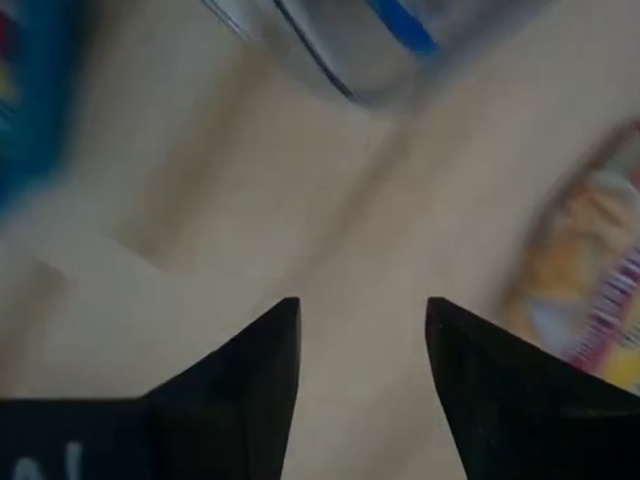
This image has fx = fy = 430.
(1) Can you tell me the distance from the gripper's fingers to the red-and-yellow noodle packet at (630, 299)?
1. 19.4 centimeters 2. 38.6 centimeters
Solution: 1
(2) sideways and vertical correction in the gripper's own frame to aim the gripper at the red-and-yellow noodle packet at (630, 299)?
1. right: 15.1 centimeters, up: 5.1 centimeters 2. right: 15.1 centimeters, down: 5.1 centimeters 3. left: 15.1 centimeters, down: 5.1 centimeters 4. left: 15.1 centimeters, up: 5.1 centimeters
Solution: 2
